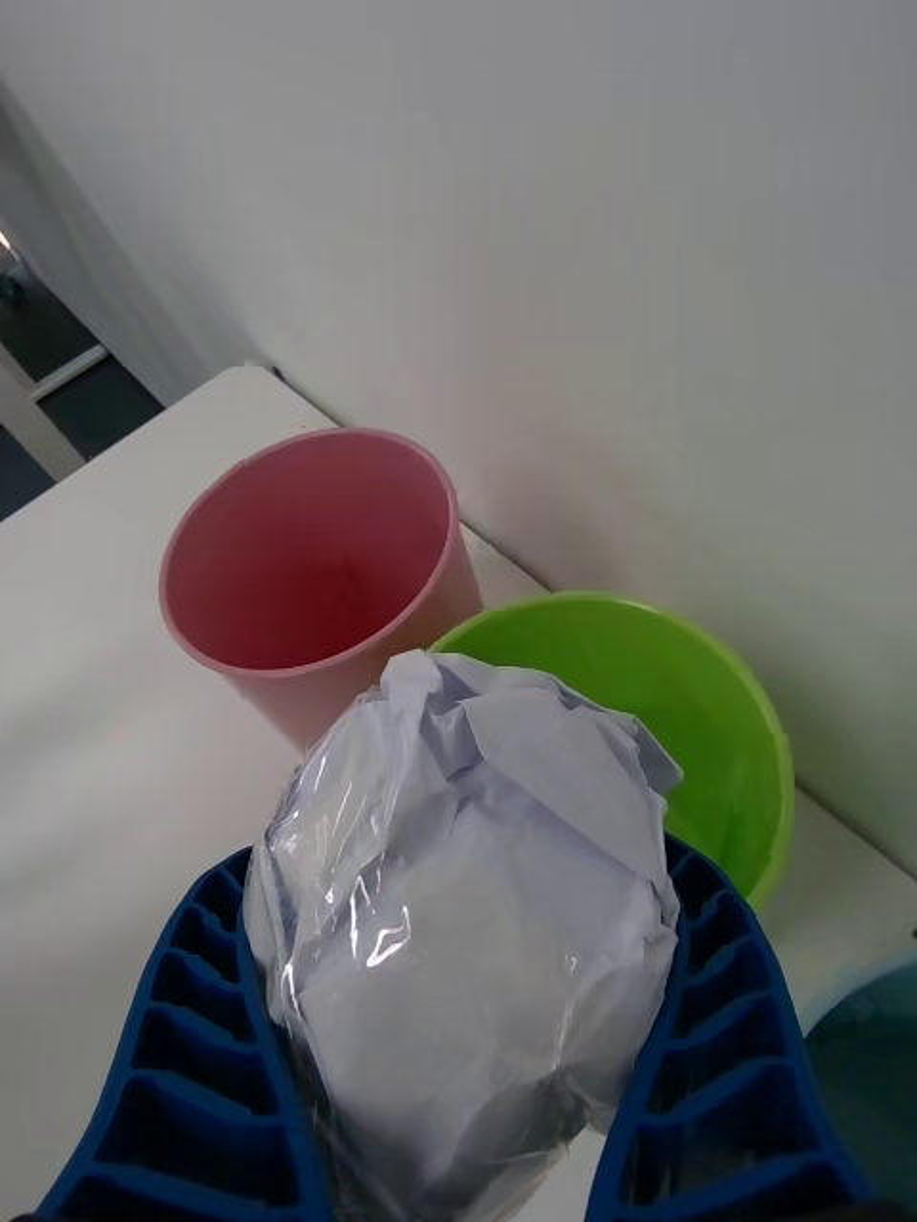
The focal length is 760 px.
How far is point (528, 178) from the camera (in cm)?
34.0
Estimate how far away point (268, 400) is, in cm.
85.2
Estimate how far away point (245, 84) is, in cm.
50.4
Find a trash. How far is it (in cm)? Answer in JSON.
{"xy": [478, 915], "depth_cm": 9.4}
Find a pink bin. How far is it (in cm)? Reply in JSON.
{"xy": [306, 562], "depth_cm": 51.3}
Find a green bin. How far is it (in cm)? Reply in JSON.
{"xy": [705, 715], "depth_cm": 35.1}
